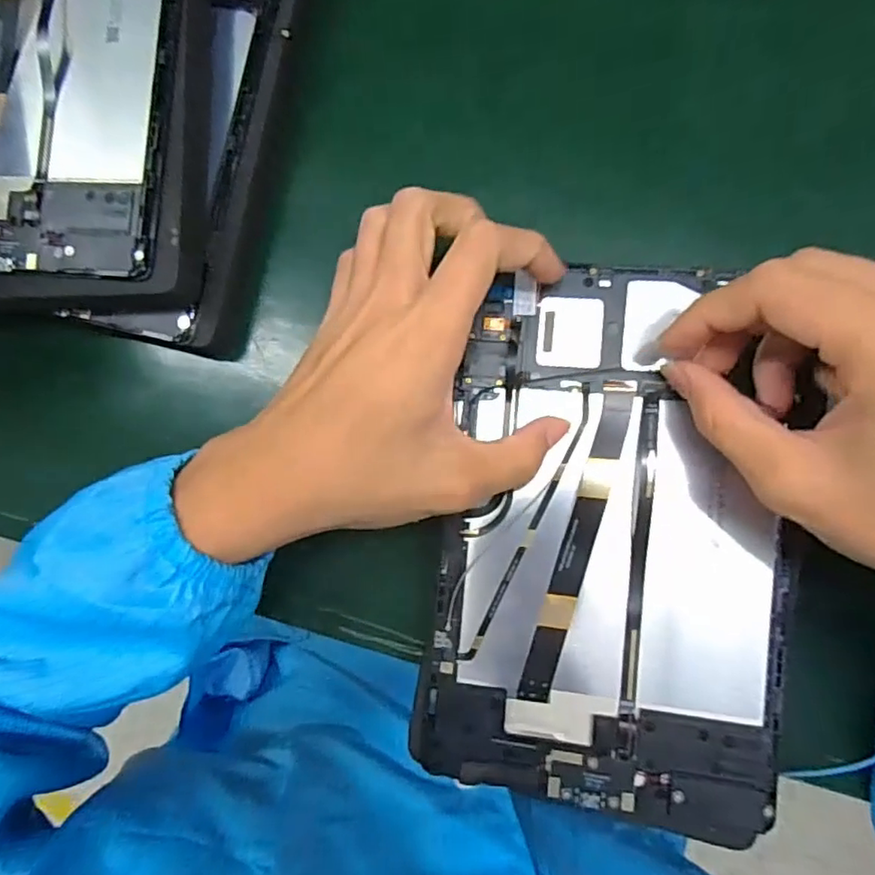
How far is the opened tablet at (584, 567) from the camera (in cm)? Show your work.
Edge pixels: (633, 269), (587, 811)
Physical size ≈ 24.3 cm
Apparent size = √((633 - 587)² + (811 - 269)²) = 544 px
Focal length ≈ 600 px
Depth = focal length · physical size / apparent size = 600 · 24.3 / 544 = 26.8 cm
